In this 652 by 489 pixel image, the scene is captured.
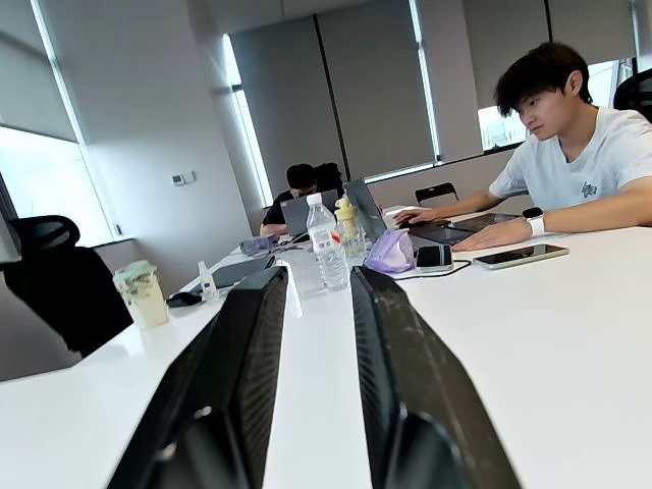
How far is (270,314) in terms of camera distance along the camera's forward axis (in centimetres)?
7.5

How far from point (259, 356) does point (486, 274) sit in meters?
0.59

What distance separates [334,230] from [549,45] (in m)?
0.74

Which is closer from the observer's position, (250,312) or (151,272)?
(250,312)

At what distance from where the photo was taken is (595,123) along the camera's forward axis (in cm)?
80.3

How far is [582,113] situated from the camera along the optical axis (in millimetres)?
805

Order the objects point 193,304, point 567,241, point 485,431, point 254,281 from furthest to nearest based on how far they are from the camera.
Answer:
point 193,304, point 567,241, point 254,281, point 485,431

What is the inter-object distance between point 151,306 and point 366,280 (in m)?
0.80

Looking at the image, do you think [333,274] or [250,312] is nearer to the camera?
[250,312]

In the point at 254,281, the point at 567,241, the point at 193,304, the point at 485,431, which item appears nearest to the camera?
the point at 485,431

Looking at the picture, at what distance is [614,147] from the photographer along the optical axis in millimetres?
748

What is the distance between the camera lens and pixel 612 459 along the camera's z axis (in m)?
0.21

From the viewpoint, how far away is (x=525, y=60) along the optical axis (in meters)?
0.80

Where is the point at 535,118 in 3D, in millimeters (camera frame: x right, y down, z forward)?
(547, -380, 818)

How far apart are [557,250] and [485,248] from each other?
7.11 inches

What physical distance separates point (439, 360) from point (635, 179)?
92.9 cm

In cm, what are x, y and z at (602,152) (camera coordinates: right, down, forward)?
(69.5, -27.9, 77.9)

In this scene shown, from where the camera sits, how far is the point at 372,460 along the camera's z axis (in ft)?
0.21

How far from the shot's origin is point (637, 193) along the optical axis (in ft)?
2.15

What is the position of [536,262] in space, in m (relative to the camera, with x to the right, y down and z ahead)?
(0.374, 0.001, 0.558)

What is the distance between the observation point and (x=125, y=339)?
739mm

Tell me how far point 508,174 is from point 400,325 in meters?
1.25

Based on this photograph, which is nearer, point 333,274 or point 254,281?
point 254,281
